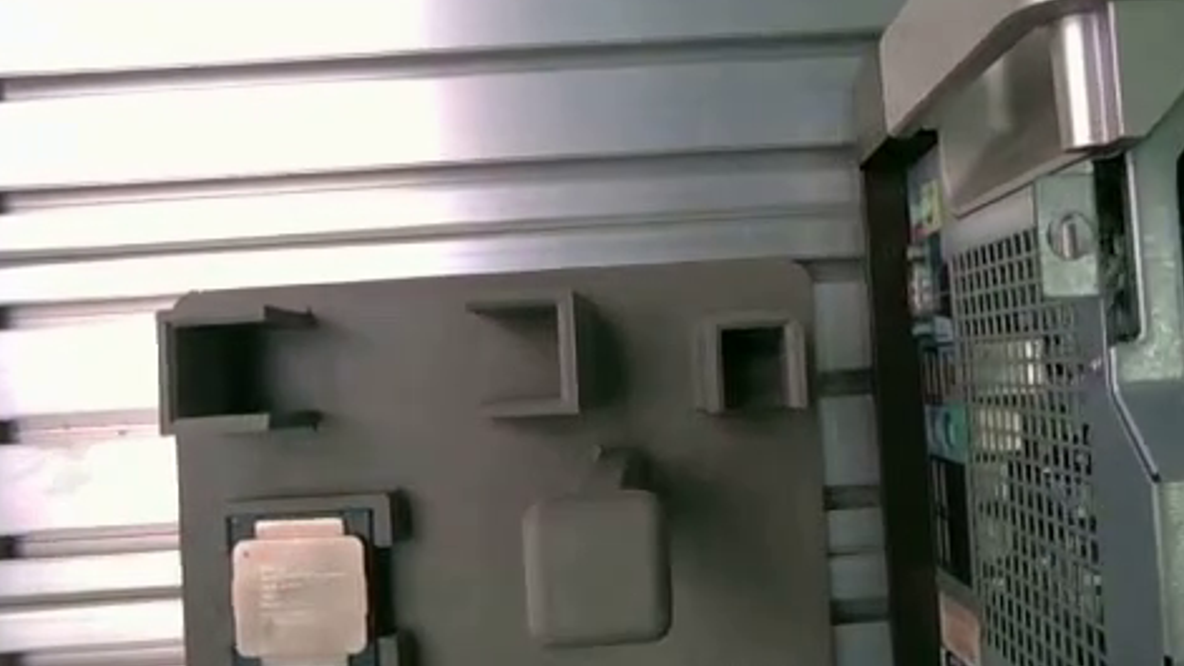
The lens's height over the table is 34.5 centimetres.
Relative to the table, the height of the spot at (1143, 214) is 15.2 centimetres.
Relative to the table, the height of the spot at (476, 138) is 0.0 centimetres.
